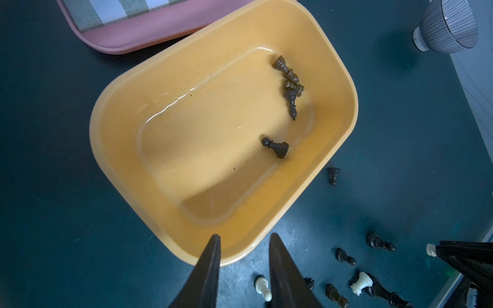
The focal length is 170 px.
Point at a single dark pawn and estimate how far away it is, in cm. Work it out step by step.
Pixel: (276, 147)
Opposite edges: (262, 145), (287, 151)
Span in the image = √((287 - 262)² + (151 - 145)²) = 26 px
Actual span ≈ 3.3 cm
Depth = focal length · actual span / span in the image = 170 · 3.3 / 26 = 21.6 cm
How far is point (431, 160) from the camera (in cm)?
33.3
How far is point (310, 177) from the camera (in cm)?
16.4
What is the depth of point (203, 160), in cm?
19.7
